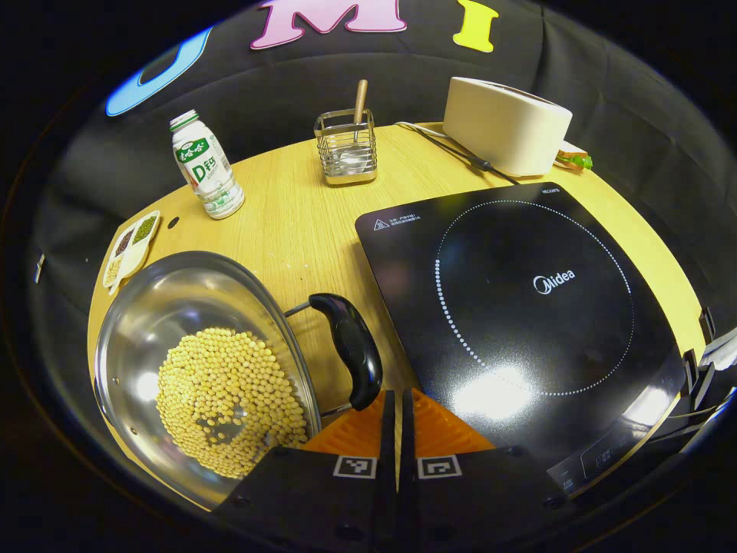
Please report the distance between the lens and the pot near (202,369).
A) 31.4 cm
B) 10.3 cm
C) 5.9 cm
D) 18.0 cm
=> D) 18.0 cm
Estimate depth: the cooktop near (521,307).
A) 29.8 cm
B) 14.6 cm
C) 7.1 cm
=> B) 14.6 cm
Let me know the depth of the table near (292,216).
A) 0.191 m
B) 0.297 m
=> B) 0.297 m
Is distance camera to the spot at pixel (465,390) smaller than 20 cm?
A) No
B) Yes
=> B) Yes
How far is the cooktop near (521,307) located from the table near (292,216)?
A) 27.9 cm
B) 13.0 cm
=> A) 27.9 cm
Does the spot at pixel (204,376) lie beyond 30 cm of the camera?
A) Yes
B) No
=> B) No
